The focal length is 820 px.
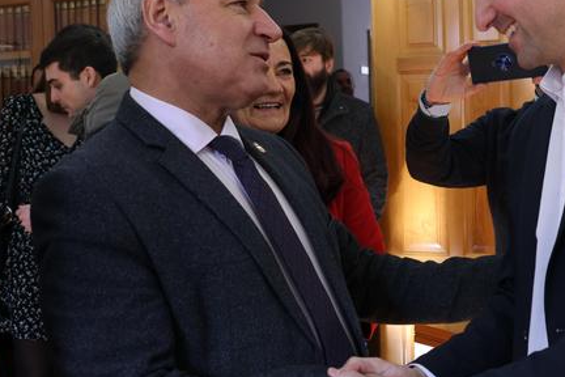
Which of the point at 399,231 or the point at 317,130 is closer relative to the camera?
the point at 317,130

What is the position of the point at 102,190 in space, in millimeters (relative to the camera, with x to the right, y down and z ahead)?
(-263, 2, 1226)

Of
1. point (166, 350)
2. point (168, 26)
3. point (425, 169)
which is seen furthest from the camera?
point (425, 169)

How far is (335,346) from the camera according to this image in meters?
1.37

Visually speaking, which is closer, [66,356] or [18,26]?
[66,356]

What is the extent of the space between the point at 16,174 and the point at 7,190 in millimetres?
63

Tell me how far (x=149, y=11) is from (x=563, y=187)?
2.43 feet

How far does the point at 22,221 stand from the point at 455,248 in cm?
232

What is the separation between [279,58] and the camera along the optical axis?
2400mm

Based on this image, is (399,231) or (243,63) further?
(399,231)

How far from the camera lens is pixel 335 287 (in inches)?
57.1

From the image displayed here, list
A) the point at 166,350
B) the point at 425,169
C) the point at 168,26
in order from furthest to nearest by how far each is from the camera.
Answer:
the point at 425,169, the point at 168,26, the point at 166,350

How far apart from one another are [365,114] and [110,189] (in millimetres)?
2843

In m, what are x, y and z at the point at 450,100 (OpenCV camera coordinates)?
(0.49, -0.26, 2.39)

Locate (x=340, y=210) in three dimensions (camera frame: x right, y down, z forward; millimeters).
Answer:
(168, 62, 2369)

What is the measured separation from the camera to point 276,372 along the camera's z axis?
121cm

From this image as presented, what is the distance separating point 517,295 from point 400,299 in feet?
1.28

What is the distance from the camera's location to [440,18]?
4.22 meters

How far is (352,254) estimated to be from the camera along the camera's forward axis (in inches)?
68.7

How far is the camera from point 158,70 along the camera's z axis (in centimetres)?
142

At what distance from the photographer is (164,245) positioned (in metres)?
1.23

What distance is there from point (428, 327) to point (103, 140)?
146 centimetres

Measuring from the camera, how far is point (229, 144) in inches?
56.4
